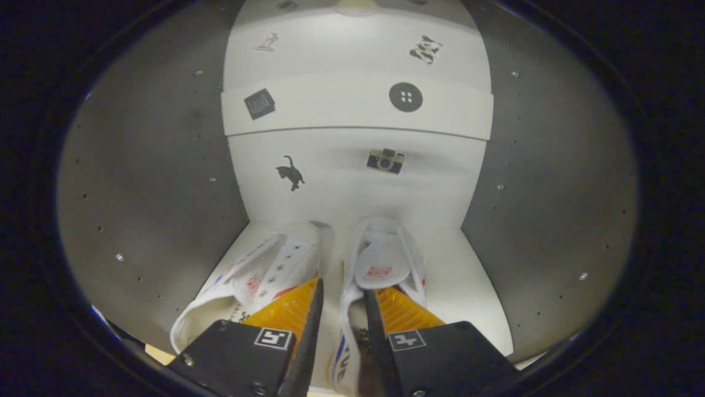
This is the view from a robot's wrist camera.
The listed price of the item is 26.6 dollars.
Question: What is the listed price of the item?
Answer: The listed price is 26.6 dollars.

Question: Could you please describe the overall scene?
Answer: A wide-angle view shows a pair of white shoes resting on a pale surface, with the two jaws of a gripper in the foreground. Behind the shoes is a white panel bearing small pictures, including a cat, a camera and a button. Grey areas lie on both sides, and the corners of the image are dark.

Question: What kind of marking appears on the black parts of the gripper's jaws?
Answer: Square black-and-white marker patterns

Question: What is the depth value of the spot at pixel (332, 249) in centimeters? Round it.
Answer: 25 centimeters.

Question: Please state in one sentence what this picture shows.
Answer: The picture shows a gripper with two orange-padded jaws positioned over a pair of white shoes, in front of a white panel decorated with small dark images.

